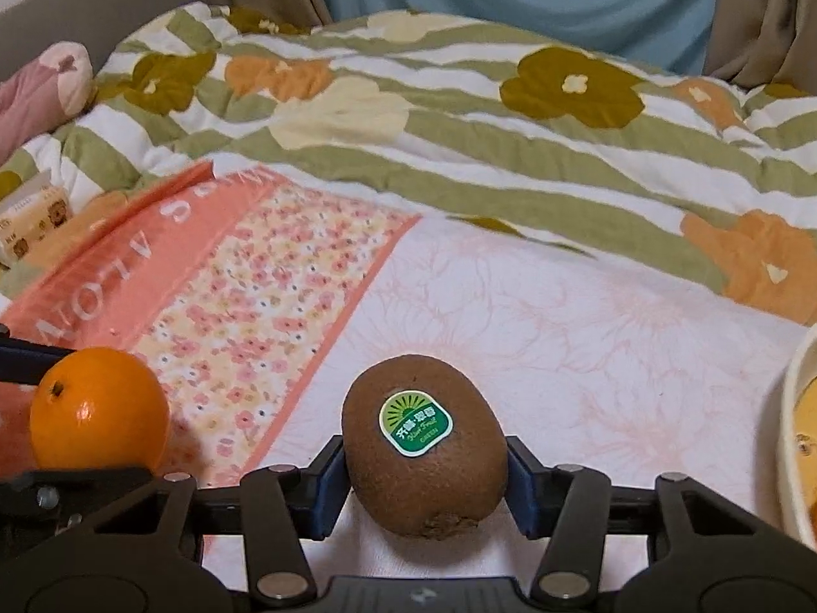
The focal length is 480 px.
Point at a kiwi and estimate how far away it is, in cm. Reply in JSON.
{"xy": [425, 444], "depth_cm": 11.7}
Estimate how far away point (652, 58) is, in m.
1.096
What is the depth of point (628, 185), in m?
0.606
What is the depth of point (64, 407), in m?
0.129
